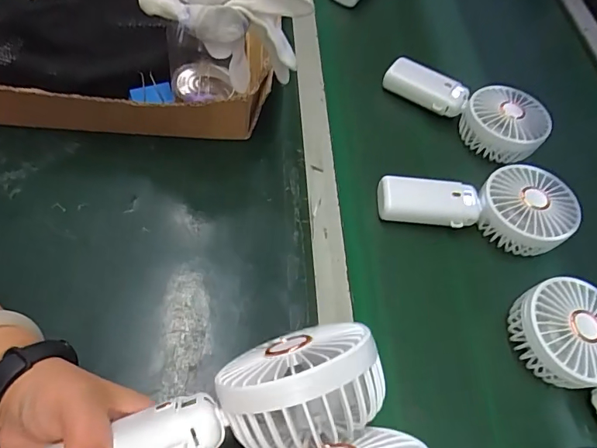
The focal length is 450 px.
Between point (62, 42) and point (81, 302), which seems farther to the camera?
point (62, 42)

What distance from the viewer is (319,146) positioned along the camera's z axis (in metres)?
0.463

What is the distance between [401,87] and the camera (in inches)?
21.23

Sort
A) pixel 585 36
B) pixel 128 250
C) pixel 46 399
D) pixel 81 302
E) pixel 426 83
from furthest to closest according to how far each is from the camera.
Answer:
pixel 585 36 > pixel 426 83 > pixel 128 250 > pixel 81 302 > pixel 46 399

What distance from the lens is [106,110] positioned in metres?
0.389

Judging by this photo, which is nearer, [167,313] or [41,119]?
[167,313]

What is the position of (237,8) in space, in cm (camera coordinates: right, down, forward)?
(-4.7, -16.4, 35.0)

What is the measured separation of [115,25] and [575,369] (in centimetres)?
49.7

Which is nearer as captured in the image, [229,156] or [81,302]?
[81,302]

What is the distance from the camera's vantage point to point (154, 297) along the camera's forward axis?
1.154ft

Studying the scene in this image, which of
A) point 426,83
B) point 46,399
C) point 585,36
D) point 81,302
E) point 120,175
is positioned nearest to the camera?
point 46,399

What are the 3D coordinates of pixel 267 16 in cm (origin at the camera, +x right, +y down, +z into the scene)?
(-2.5, -15.8, 35.2)

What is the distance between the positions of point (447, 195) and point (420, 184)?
2.8cm

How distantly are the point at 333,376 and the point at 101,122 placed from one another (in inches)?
12.81

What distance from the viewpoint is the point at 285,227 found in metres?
0.407

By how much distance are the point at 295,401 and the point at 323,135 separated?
1.058 ft

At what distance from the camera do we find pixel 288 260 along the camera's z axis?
1.273 ft

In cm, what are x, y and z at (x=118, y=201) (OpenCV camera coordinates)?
(-16.1, -2.0, 39.2)

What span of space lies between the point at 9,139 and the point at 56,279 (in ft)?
0.510

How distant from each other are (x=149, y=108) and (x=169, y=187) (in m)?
0.072

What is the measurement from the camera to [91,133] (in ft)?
1.380

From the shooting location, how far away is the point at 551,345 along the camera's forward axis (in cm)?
36.6

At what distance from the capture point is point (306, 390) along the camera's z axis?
0.202 m
